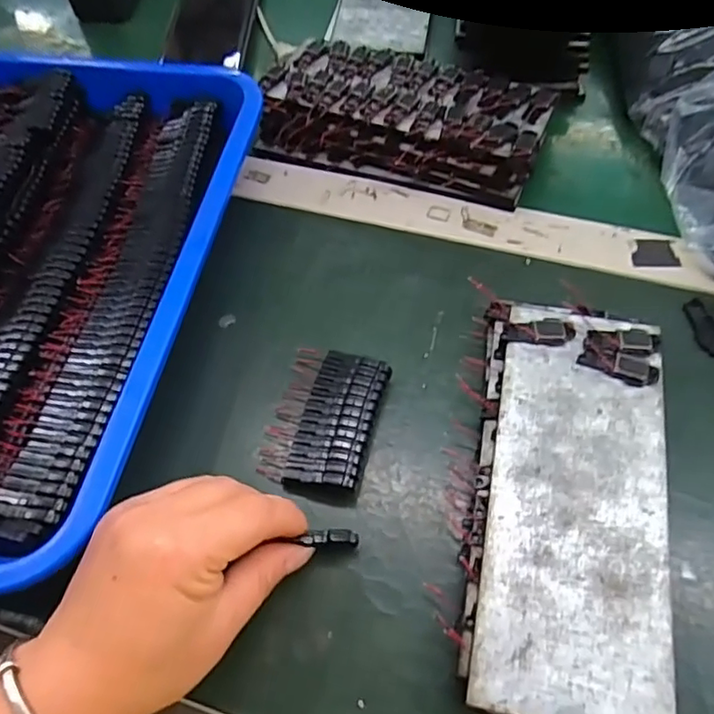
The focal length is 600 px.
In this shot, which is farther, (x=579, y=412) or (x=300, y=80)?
(x=300, y=80)

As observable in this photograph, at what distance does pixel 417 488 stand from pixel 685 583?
13.3 centimetres

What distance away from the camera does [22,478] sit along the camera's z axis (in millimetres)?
290

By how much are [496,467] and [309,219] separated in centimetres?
21.8

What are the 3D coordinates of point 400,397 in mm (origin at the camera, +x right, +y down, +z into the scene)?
(25, 23, 340)

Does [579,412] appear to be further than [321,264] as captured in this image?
No

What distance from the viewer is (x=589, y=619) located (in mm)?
251

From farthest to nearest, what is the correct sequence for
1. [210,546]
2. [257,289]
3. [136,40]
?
[136,40] → [257,289] → [210,546]

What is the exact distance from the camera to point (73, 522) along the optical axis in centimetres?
26.8

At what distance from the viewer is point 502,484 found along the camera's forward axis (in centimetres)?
28.1

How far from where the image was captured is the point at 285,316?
378 millimetres

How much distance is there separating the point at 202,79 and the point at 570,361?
325 mm

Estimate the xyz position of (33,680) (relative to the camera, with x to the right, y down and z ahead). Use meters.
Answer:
(-0.119, 0.120, 0.221)

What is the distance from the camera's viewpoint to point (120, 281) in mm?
351

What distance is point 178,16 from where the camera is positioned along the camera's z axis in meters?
0.565

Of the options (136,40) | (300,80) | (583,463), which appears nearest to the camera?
(583,463)

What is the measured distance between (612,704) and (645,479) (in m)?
0.097

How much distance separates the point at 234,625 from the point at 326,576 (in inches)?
2.17

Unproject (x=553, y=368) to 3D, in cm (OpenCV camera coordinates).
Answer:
(10.3, 0.6, 31.3)

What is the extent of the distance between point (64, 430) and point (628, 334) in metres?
0.297

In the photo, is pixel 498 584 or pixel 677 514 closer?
pixel 498 584

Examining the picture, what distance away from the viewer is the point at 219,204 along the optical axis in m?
0.363

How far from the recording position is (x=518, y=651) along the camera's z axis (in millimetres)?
245
